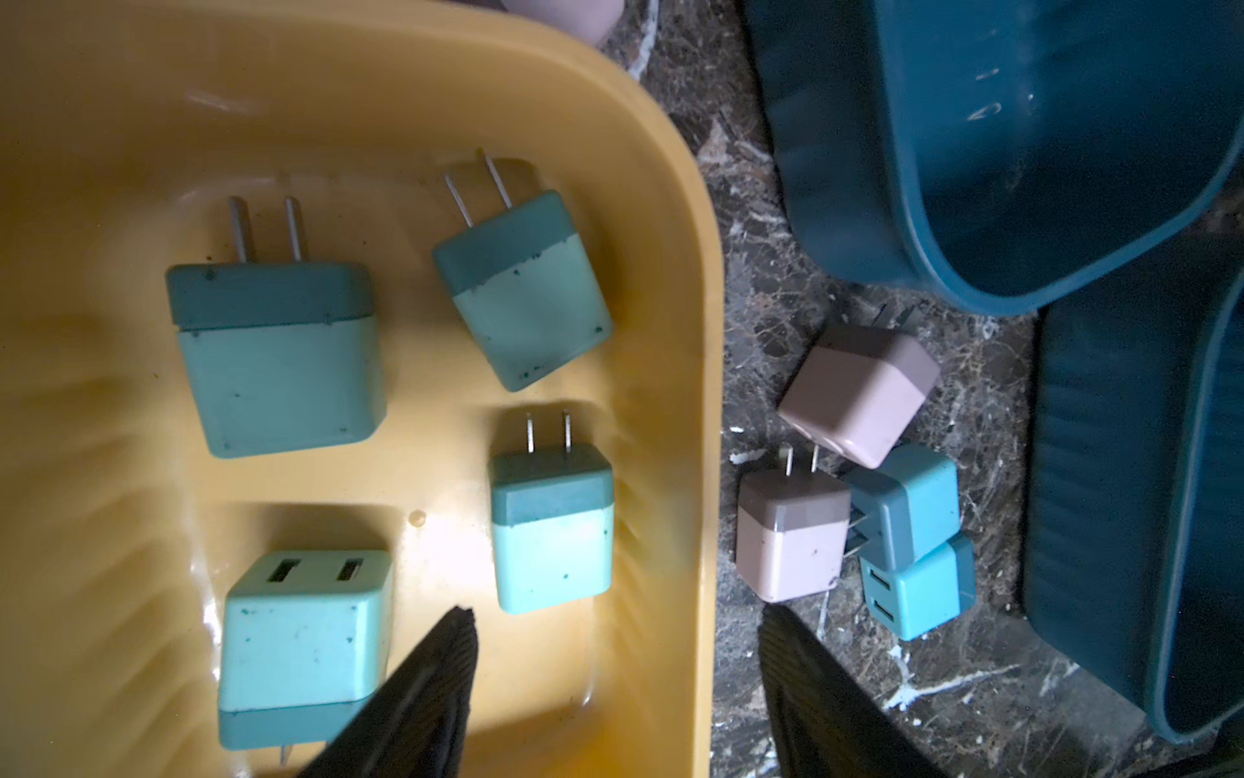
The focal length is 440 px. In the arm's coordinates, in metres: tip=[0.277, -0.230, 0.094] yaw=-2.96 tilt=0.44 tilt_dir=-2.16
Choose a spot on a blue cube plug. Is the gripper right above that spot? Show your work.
Blue cube plug: at (308, 606)
Spot straight below the gripper: (565, 519)
Error right in the picture ≈ -0.075 m
Error up in the picture ≈ -0.015 m
Picture right, in the arm's axes = (cos(yaw), sin(yaw)) = (cos(-2.96), sin(-2.96)) = (-0.984, -0.181)
Picture up, in the arm's axes = (-sin(yaw), cos(yaw)) = (0.181, -0.984)
Move = error right × picture right + error up × picture up = -0.075 × (-0.984, -0.181) + (-0.015) × (0.181, -0.984) = (0.071, 0.028) m
Goal = tip + move = (0.277, -0.230) + (0.071, 0.028) = (0.348, -0.202) m
Distance to move = √(0.071² + 0.028²) = 0.076 m
Lined up (within 0.02 m)? 0.076 ≥ 0.02, so no
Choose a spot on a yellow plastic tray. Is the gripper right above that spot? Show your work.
Yellow plastic tray: at (170, 106)
Spot straight below the gripper: (565, 519)
Error right in the picture ≈ -0.088 m
Error up in the picture ≈ 0.107 m
Picture right, in the arm's axes = (cos(yaw), sin(yaw)) = (cos(-2.96), sin(-2.96)) = (-0.984, -0.181)
Picture up, in the arm's axes = (-sin(yaw), cos(yaw)) = (0.181, -0.984)
Move = error right × picture right + error up × picture up = -0.088 × (-0.984, -0.181) + 0.107 × (0.181, -0.984) = (0.106, -0.089) m
Goal = tip + move = (0.277, -0.230) + (0.106, -0.089) = (0.383, -0.319) m
Distance to move = √(0.106² + (-0.089)²) = 0.138 m
Lined up (within 0.02 m)? 0.138 ≥ 0.02, so no
